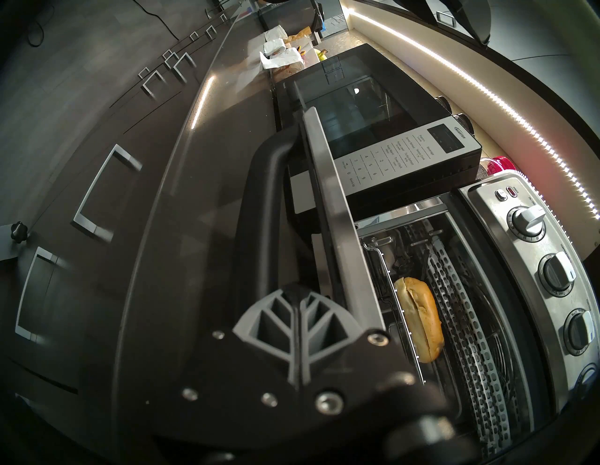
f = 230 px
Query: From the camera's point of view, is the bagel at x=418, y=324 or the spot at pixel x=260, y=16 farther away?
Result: the spot at pixel x=260, y=16
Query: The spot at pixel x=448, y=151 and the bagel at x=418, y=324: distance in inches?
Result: 9.3 inches
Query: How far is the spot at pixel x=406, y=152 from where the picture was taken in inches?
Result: 12.8 inches
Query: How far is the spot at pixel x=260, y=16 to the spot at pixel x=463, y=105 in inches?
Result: 44.9 inches
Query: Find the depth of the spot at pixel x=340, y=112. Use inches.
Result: 17.3 inches
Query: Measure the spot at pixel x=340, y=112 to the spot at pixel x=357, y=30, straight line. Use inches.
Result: 71.8 inches
